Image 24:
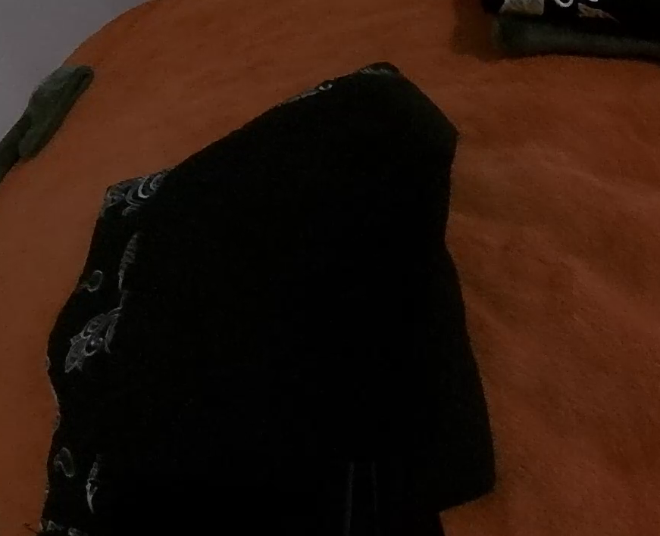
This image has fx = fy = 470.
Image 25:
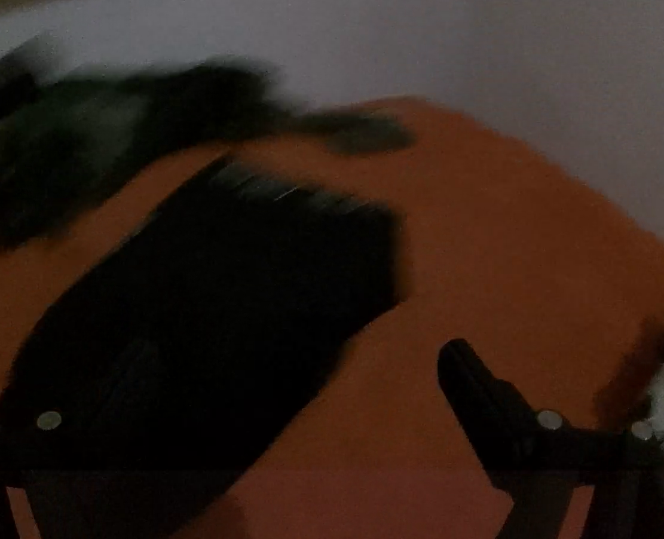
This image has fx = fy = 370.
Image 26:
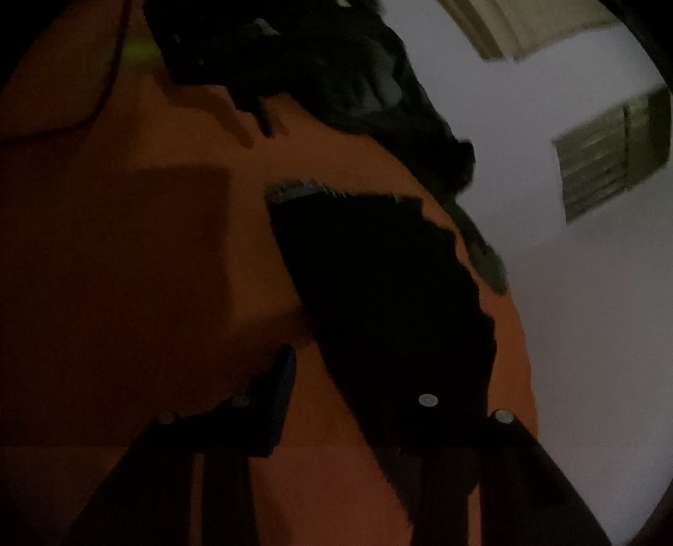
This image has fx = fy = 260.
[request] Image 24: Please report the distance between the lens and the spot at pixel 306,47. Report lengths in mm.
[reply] About 458 mm
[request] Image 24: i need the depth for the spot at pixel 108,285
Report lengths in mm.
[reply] About 297 mm
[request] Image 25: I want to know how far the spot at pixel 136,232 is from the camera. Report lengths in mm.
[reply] About 433 mm
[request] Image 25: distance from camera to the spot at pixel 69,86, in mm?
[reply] About 472 mm
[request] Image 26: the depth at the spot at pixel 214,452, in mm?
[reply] About 60 mm
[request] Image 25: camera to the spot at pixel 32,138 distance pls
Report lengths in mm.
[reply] About 398 mm
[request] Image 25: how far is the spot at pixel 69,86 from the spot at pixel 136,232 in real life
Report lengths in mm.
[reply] About 349 mm
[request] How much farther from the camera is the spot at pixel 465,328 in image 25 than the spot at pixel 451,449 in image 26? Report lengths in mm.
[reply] 335 mm
